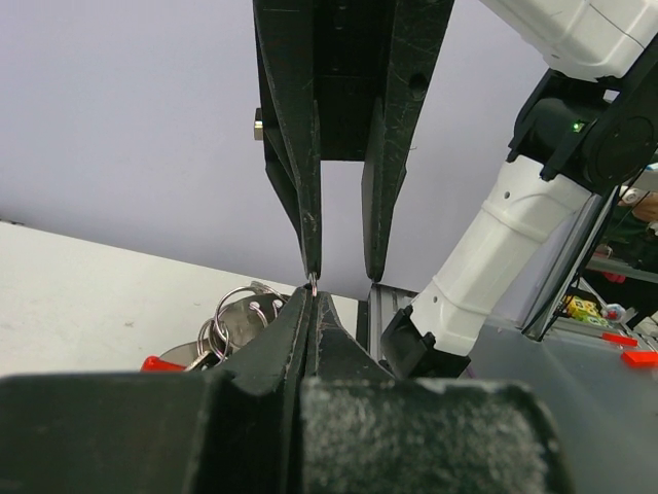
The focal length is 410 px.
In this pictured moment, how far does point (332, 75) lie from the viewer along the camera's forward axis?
0.572ft

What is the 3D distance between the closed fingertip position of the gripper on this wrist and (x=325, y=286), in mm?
634

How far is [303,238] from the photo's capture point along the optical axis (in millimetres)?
166

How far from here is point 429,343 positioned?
393 mm

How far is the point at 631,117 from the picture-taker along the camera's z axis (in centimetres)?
29.5

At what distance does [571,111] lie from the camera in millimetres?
321

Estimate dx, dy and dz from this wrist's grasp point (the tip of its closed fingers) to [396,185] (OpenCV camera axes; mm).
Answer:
(33, -44, 15)

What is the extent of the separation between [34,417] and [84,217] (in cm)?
86.3

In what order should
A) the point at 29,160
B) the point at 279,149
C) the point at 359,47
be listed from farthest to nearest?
the point at 29,160 → the point at 279,149 → the point at 359,47

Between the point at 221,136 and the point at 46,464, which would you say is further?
the point at 221,136

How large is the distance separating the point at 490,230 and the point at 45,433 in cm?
37.8

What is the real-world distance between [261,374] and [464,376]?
0.587 meters

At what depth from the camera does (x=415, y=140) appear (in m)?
0.643

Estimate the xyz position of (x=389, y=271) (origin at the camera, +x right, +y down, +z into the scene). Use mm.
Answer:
(116, 36, 753)

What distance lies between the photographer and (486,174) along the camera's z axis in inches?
25.74

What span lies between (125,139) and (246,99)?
0.752 ft

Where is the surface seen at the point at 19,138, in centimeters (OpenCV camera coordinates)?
(-54.9, -20.2, 71.3)

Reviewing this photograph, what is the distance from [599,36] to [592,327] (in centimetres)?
67.7

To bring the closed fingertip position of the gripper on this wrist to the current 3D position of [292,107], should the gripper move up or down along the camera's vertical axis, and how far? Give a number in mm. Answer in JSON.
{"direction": "up", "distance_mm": 72}

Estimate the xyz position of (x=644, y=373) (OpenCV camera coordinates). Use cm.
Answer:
(54.6, 20.9, 68.8)

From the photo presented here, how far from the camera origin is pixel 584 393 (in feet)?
2.005

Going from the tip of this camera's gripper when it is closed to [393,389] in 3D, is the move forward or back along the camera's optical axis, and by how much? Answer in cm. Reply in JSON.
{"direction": "back", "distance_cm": 11.6}

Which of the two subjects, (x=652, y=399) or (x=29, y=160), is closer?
(x=652, y=399)

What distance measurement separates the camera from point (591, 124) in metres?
0.306

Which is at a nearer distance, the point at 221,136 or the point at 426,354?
the point at 426,354

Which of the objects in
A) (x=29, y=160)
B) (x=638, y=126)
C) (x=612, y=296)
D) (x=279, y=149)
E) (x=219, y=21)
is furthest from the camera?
(x=612, y=296)

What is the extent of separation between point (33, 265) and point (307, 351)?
70.9 cm
